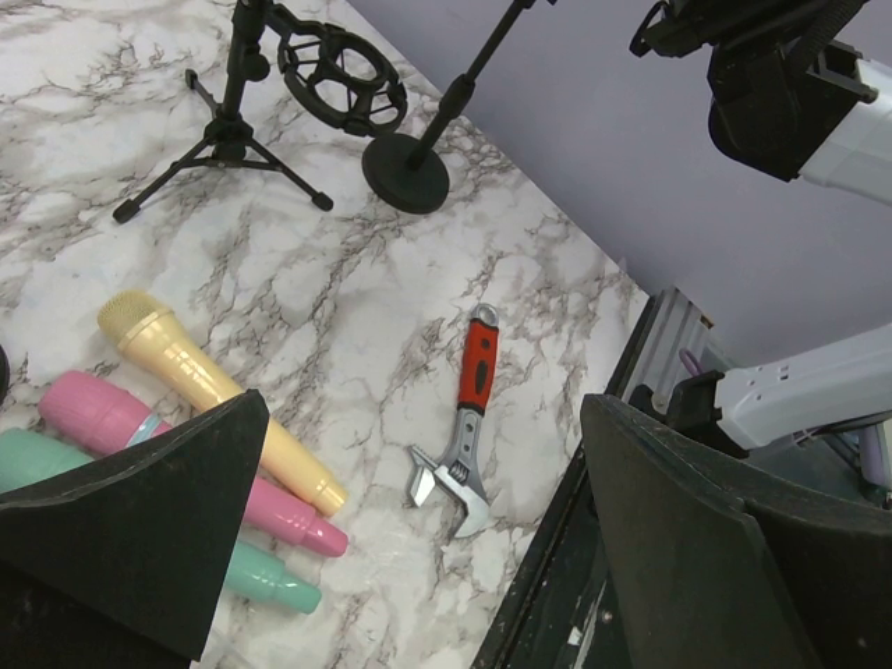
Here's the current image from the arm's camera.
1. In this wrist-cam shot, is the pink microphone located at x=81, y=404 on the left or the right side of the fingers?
left
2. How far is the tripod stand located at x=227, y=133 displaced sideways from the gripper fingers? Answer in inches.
left: 7.5 in
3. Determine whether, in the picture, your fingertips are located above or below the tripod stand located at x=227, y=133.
below
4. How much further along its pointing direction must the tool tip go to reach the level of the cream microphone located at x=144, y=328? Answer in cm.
about 18.0 cm
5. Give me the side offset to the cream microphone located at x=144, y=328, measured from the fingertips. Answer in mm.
left: 216 mm
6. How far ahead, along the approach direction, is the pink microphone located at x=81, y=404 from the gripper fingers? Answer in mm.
about 117 mm
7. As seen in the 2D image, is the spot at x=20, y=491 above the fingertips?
no
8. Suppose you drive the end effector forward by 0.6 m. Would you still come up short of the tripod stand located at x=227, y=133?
no
